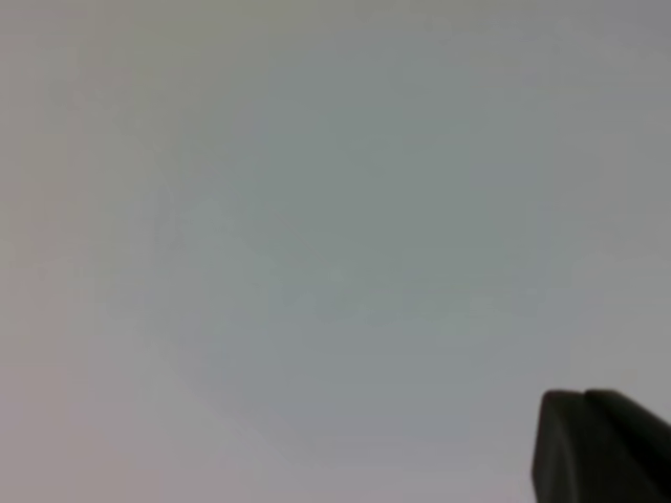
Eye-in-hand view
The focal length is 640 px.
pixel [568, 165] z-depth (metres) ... 0.441
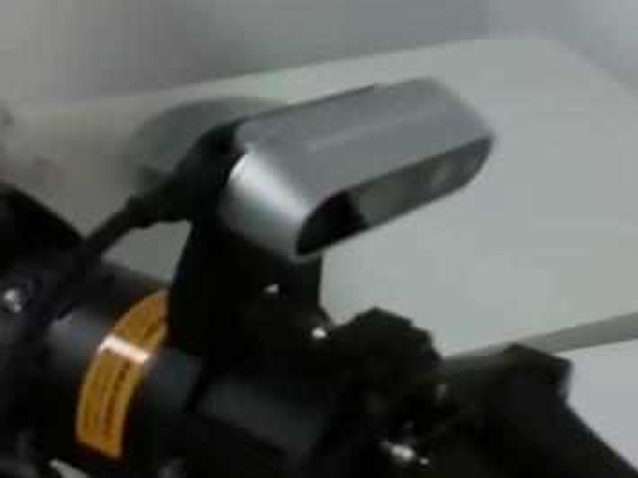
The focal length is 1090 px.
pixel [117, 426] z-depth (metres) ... 0.273
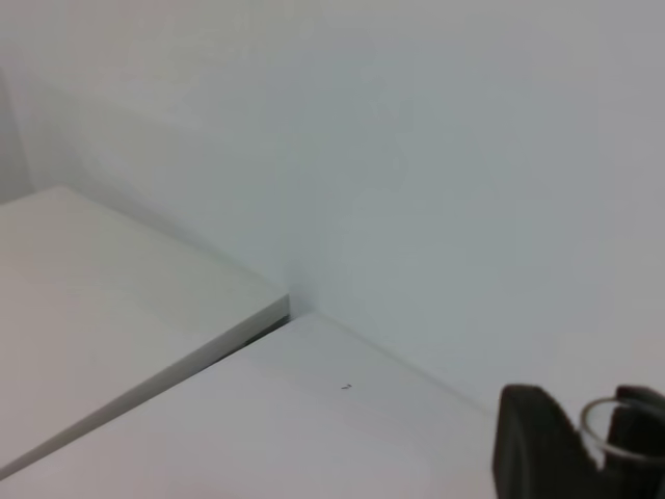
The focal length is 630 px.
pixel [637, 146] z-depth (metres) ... 0.414
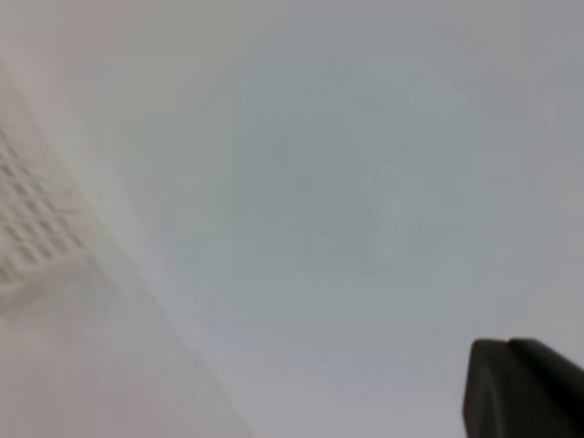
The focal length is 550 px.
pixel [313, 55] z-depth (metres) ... 0.511
